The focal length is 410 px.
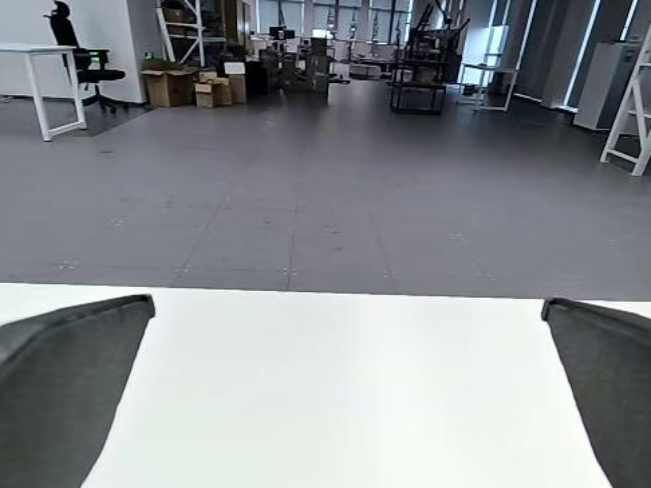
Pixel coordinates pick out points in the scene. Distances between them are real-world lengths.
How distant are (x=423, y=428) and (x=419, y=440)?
1.2 cm

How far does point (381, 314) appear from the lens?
1.312 feet

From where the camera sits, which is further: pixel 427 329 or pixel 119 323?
pixel 427 329

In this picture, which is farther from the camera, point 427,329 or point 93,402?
point 427,329

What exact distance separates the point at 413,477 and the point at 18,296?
15.26 inches

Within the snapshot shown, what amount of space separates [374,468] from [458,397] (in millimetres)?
96

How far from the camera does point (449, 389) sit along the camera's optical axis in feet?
1.028

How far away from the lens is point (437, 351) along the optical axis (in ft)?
1.158

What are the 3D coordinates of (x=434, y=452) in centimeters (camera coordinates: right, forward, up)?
(7.4, 26.1, -14.1)

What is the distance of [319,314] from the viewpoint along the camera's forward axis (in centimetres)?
39.6

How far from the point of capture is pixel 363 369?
330 mm

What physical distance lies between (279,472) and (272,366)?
0.094m

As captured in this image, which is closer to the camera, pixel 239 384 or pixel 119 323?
pixel 119 323

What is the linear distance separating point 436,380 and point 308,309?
0.471 feet

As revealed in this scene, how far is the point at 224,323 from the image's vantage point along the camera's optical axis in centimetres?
37.6

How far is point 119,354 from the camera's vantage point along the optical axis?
88 millimetres

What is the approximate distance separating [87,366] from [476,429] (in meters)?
0.276

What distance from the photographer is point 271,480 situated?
24.1cm

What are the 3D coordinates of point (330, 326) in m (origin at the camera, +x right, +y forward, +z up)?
(0.004, 0.379, -0.078)

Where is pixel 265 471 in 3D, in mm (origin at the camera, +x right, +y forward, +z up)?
(-37, 247, -142)

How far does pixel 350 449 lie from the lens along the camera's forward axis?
0.261 metres
